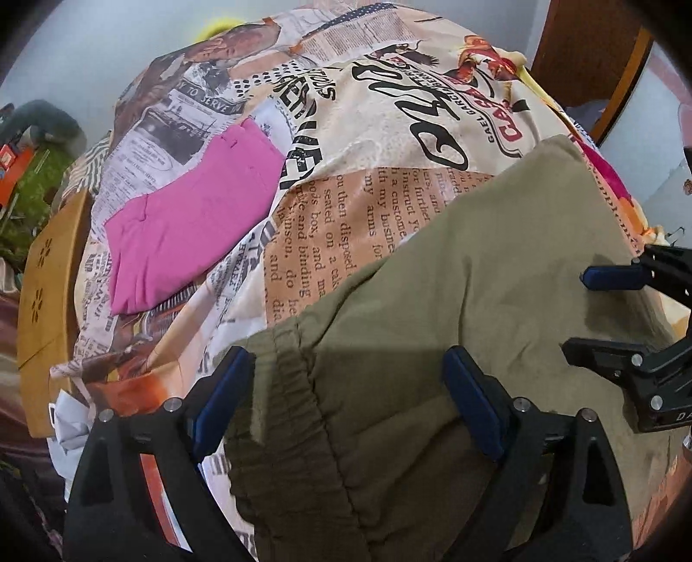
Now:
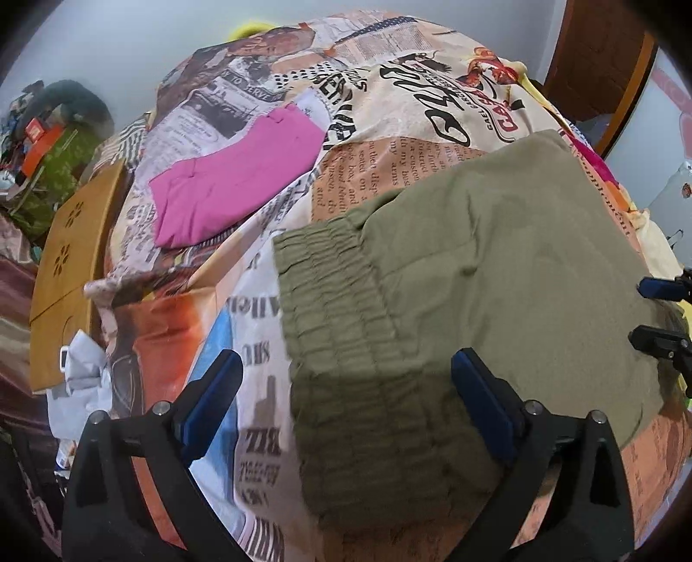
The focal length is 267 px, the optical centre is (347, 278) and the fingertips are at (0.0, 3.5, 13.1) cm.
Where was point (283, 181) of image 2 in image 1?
[237, 231]
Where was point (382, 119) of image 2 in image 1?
[354, 142]
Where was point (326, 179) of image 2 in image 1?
[281, 241]
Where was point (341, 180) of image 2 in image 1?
[301, 237]
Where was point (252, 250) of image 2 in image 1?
[210, 321]
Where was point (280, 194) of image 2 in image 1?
[231, 253]
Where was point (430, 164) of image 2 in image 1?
[417, 200]
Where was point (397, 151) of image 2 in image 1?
[374, 190]
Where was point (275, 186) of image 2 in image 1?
[229, 236]
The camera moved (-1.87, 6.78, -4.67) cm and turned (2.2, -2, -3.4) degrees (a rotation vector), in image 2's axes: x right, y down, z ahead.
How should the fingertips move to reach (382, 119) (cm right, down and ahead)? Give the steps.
In image 1: (354, 142)
Lens distortion: too large to triangulate
Depth by eye ≈ 24.8 cm
Right of the camera ≈ 3.8 cm
Down from the camera ≈ -17.1 cm
From the fingertips = (right, down, depth) − fingertips = (3.8, -17.1, 24.8) − (0.0, 3.5, 13.1) = (3.8, -20.6, 11.7) cm
If I closed now, would that point be between the fingertips? no
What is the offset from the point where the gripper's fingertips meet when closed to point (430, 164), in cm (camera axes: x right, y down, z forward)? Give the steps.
In image 1: (417, 200)
Lens distortion: too large to triangulate
Depth by eye ≈ 25.0 cm
Right of the camera ≈ 8.6 cm
Down from the camera ≈ -11.9 cm
From the fingertips = (right, down, depth) − fingertips = (8.6, -11.9, 25.0) − (0.0, 3.5, 13.1) = (8.6, -15.4, 11.9) cm
If I closed now, would that point be between the fingertips? no
